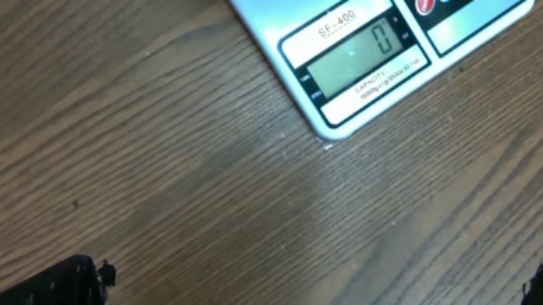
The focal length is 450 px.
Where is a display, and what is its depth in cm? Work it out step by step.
Position in the image: (364, 52)
Edge pixels: (316, 83), (393, 31)
Span in the image = sqrt((393 - 316)^2 + (83 - 31)^2) = 93 px
True span: about 5.2 cm
Distance = focal length * true span / span in the image = 450 * 5.2 / 93 = 25.2 cm
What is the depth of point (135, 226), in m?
0.244
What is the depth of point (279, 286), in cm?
24.9
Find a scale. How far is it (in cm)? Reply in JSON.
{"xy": [369, 0], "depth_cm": 24.6}
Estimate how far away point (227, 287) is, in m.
0.246
